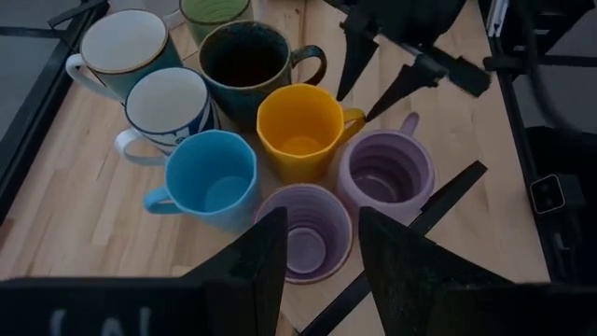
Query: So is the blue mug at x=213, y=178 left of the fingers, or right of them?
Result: left
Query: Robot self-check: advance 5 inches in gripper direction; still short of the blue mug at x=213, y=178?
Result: yes
